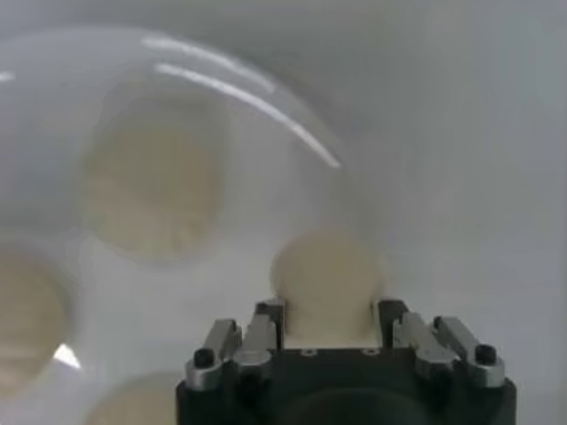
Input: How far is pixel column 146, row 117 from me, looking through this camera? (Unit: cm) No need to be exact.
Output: approximately 28 cm
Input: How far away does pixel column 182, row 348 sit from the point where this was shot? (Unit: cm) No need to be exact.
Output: approximately 28 cm
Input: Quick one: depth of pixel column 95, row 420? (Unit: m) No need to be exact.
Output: approximately 0.28 m
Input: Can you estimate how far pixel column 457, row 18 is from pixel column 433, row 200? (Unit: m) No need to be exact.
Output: approximately 0.15 m
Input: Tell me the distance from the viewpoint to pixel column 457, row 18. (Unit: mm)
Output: approximately 345 mm
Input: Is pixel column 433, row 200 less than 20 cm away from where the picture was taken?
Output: no
